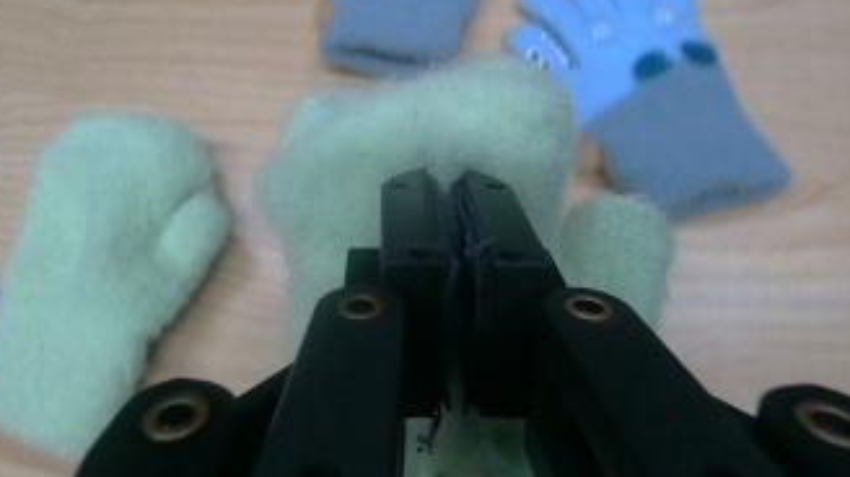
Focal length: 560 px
The green mitten at (125,226) sits 182mm from the camera.
The longest measurement of the green mitten at (125,226) is around 107mm.
